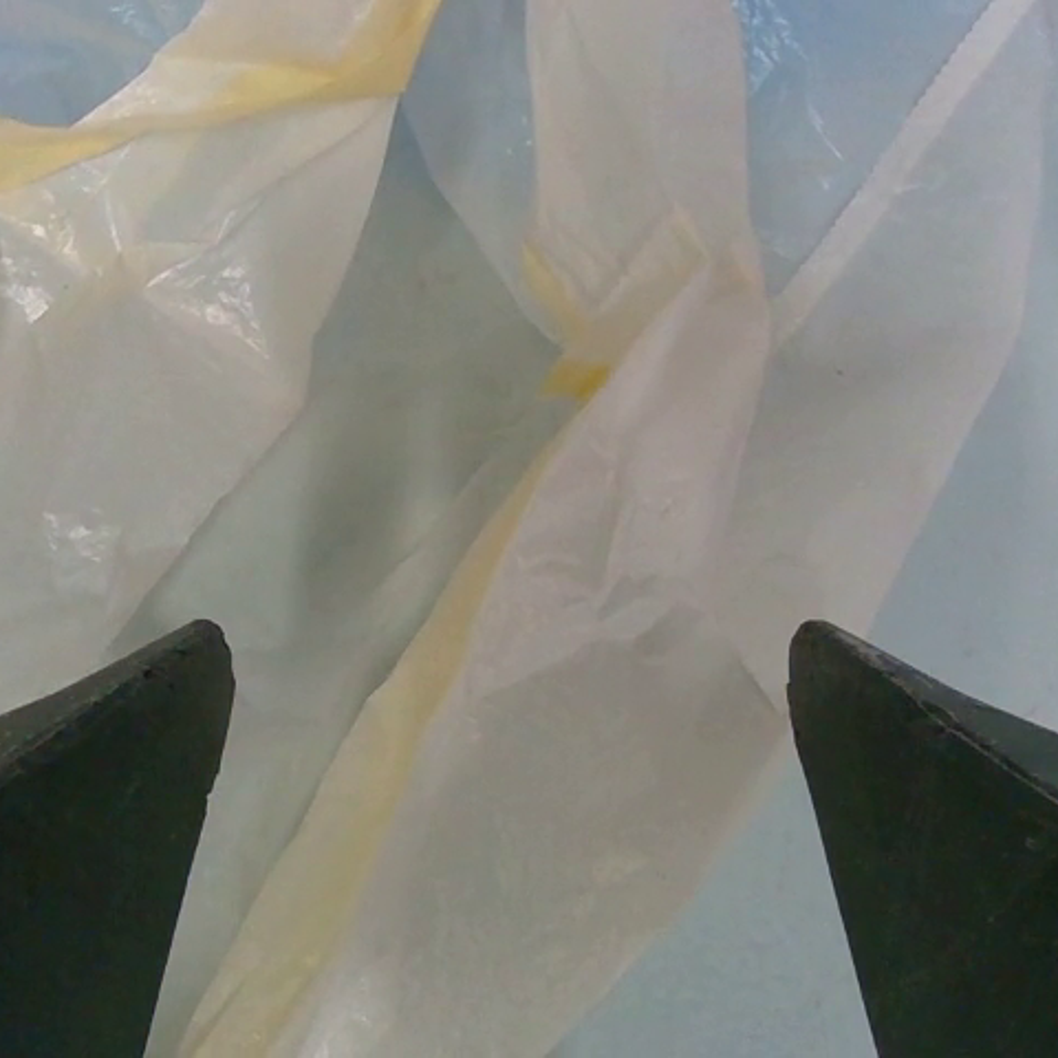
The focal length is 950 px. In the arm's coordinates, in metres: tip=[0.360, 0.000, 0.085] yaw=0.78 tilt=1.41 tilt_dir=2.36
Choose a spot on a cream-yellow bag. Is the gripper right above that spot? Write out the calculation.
Cream-yellow bag: pixel (228, 439)
Spot straight below the gripper: (500, 656)
Error right in the image ≈ -0.068 m
Error up in the image ≈ 0.072 m
Image right, in the arm's axes = (cos(yaw), sin(yaw)) = (cos(0.78), sin(0.78)) = (0.711, 0.703)
Image up, in the arm's axes = (-sin(yaw), cos(yaw)) = (-0.703, 0.711)
Move = error right * image right + error up * image up = -0.068 * (0.711, 0.703) + 0.072 * (-0.703, 0.711) = (-0.099, 0.003) m
New position = tip + move = (0.360, 0.000) + (-0.099, 0.003) = (0.261, 0.003) m
Length of the move = sqrt((-0.099)^2 + 0.003^2) = 0.099 m
Lined up (within 0.02 m)? 0.099 >= 0.02, so no
